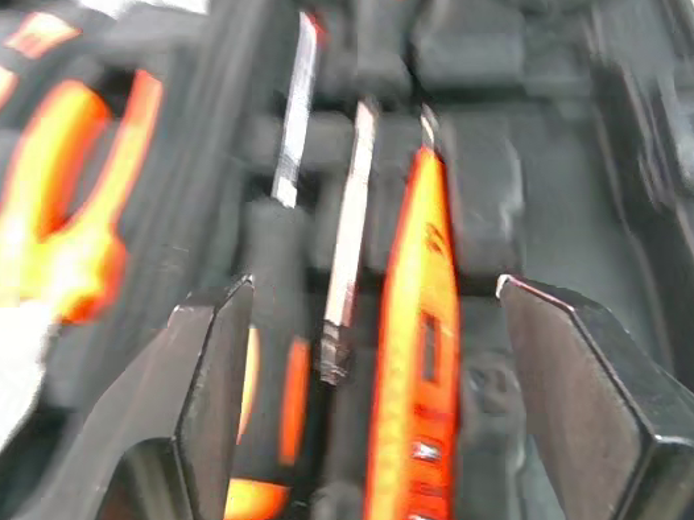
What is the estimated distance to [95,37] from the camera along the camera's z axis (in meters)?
0.193

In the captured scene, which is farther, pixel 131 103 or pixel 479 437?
pixel 131 103

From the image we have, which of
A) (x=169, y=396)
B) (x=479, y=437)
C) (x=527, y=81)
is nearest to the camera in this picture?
(x=169, y=396)

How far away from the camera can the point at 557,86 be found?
0.171 meters

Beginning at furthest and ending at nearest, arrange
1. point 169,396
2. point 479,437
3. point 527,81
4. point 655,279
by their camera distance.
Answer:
point 527,81, point 655,279, point 479,437, point 169,396

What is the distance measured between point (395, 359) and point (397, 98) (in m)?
0.091

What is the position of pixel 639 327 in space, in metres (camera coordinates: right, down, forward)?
(0.072, 0.017, 0.130)

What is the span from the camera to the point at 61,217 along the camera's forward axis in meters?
0.154

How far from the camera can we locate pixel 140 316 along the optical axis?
0.421ft

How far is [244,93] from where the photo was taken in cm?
16.7

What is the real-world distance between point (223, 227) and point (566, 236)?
97 mm

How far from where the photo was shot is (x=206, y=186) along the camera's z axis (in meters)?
0.148

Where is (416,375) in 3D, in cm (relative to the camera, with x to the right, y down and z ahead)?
(1.5, 2.6, 11.6)

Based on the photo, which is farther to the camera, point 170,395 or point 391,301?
point 391,301

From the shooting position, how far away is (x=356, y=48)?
176 millimetres

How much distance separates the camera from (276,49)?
0.183 meters

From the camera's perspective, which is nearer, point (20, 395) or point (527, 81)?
point (20, 395)

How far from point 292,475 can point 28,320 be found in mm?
81

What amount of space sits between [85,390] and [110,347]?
1.1 cm

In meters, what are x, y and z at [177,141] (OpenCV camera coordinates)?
(-0.052, -0.036, 0.157)

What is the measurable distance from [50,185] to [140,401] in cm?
10.8

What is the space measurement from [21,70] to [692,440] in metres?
0.217

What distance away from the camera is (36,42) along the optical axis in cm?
19.2
